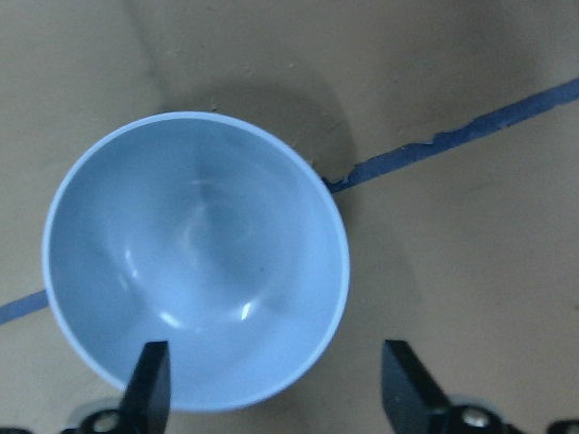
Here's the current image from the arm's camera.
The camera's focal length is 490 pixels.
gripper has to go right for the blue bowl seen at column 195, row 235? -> No
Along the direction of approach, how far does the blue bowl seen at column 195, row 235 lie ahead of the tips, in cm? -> 12.4
